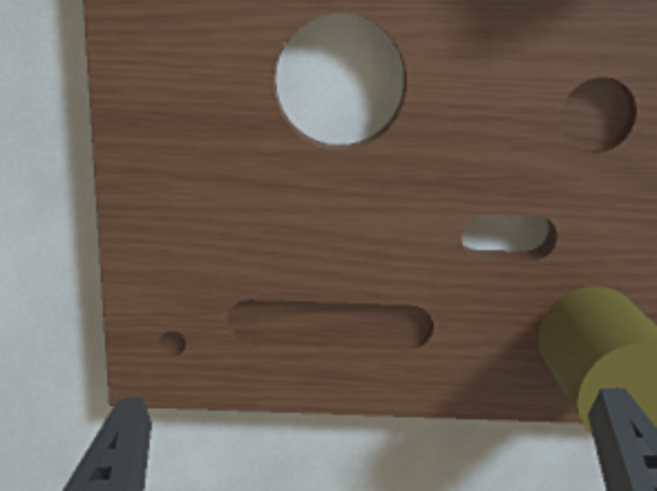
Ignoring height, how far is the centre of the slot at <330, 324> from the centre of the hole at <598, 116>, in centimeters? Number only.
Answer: 9.2
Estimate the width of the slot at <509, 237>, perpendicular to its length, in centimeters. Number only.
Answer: 1.3
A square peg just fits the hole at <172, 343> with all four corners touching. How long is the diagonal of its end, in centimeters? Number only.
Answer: 0.8
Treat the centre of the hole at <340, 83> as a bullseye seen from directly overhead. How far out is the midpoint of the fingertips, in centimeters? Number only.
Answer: 4.9
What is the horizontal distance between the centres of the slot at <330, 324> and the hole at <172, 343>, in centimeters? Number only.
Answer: 4.6
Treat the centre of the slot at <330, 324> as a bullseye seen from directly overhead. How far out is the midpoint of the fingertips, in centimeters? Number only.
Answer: 2.1
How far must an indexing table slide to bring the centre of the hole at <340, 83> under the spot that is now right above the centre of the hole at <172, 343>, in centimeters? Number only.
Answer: 8.8
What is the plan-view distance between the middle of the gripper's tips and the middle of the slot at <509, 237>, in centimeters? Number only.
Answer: 4.2
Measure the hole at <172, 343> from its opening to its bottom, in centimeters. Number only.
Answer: 0.3
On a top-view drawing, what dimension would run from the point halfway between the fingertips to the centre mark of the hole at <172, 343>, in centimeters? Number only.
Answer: 5.9
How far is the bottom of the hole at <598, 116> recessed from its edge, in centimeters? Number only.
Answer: 0.6
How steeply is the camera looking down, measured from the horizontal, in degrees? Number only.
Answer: 74
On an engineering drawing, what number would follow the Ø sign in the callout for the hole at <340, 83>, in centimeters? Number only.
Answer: 3.5
